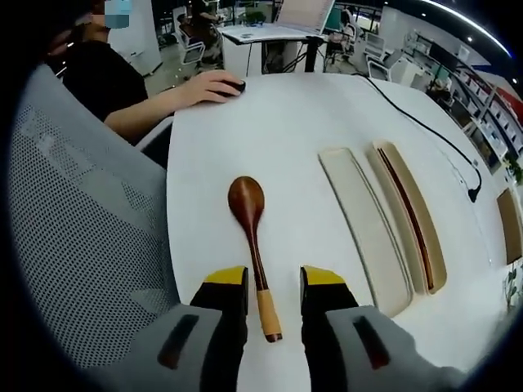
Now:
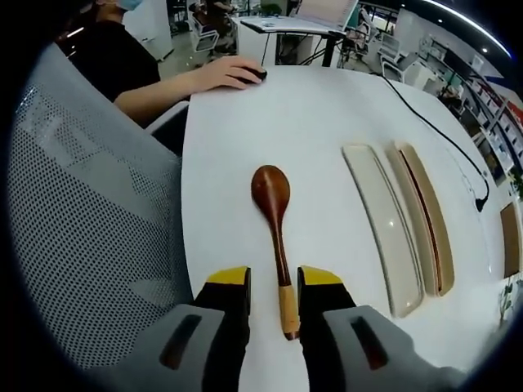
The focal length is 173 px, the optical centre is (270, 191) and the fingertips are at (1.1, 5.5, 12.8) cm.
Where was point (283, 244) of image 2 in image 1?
[258, 249]
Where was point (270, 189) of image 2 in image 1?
[246, 199]
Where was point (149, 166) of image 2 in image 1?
[139, 180]
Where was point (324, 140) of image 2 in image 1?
[300, 148]
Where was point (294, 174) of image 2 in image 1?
[270, 182]
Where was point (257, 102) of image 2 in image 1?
[236, 114]
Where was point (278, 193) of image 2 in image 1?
[253, 202]
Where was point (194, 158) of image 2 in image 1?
[178, 172]
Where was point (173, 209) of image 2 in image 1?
[162, 220]
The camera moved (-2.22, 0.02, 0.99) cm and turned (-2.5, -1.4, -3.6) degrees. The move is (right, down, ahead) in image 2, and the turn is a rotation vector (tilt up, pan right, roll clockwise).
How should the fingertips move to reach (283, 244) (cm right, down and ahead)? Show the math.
In image 1: (258, 249)
Lens distortion: small
With the camera's turn undone = (258, 249) rotated by (2.5, 1.4, 3.6) degrees = (259, 240)
Disparity in x = 259 - 283 = -24 px
Pixels from centre = 259 - 270 = -11 px
Depth = (focal length * move right - pixels from centre * move ahead) / disparity = (173 * (-2.22) - (-11) * 0.99) / (-24) = (-384.06 - (-10.89)) / (-24) = -373.17 / (-24) = 15.5 cm
Right of the camera ~ 1.2 cm
Down from the camera ~ 4.9 cm
Offset = (right, down, depth) - fingertips = (1.2, 4.9, 15.5) - (1.1, 5.5, 12.8) = (0.1, -0.6, 2.7) cm
Would closing now pinch that exact spot? no
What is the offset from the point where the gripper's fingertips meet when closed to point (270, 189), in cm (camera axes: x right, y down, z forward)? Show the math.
In image 1: (246, 199)
Lens distortion: small
With the camera's turn undone = (246, 199) rotated by (2.5, 1.4, 3.6) degrees = (250, 190)
Disparity in x = 250 - 270 = -20 px
Pixels from centre = 250 - 270 = -20 px
Depth = (focal length * move right - pixels from centre * move ahead) / disparity = (173 * (-2.22) - (-20) * 0.99) / (-20) = (-384.06 - (-19.8)) / (-20) = -364.26 / (-20) = 18.2 cm
Right of the camera = (x - centre x) * depth / focal length = (270 - 270) * 18.2 / 173 = 0.0 cm
Down from the camera = (y - centre y) * depth / focal length = (189 - 191) * 18.2 / 173 = -0.2 cm
Offset = (right, down, depth) - fingertips = (0.0, -0.2, 18.2) - (1.1, 5.5, 12.8) = (-1.1, -5.7, 5.4) cm
Would closing now pinch that exact spot? no
